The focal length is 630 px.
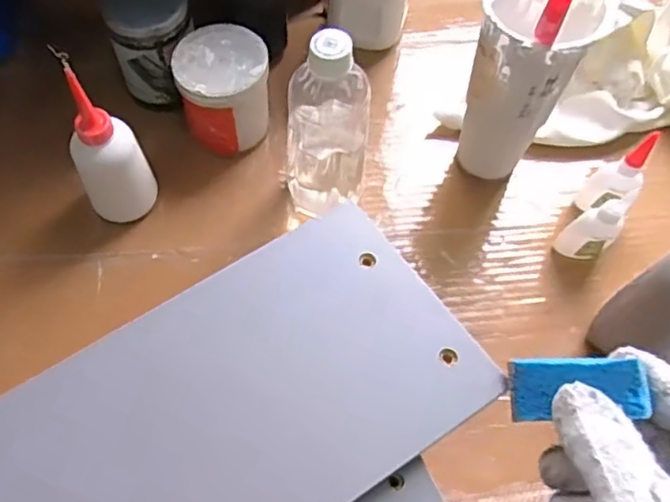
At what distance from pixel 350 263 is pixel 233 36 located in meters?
0.321

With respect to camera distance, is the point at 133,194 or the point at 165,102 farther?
the point at 165,102

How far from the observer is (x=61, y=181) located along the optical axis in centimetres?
58.8

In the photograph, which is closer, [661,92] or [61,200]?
[61,200]

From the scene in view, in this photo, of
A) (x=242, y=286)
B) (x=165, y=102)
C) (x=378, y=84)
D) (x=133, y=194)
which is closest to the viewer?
(x=242, y=286)

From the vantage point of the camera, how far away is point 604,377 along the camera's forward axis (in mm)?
285

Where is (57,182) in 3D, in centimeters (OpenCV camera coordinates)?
(-27.0, -6.7, 58.7)

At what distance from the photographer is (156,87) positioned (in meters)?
0.603

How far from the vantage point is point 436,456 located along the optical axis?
485 millimetres

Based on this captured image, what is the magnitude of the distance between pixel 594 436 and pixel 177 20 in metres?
0.483

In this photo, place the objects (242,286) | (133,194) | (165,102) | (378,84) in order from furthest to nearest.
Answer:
(378,84), (165,102), (133,194), (242,286)

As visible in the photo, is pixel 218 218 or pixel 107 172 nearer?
pixel 107 172

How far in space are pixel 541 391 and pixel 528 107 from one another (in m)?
0.279

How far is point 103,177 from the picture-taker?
1.672 ft

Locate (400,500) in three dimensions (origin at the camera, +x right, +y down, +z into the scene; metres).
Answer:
(0.029, 0.113, 0.289)

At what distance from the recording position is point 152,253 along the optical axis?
1.830ft

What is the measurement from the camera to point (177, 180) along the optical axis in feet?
1.964

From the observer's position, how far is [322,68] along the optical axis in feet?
1.487

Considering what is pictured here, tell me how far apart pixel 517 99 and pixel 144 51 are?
322 millimetres

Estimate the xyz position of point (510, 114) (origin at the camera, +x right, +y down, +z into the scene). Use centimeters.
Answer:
(13.5, -10.7, 51.7)

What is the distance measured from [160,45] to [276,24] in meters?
0.133

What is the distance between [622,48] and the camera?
63.7 cm

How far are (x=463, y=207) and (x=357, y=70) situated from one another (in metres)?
0.205
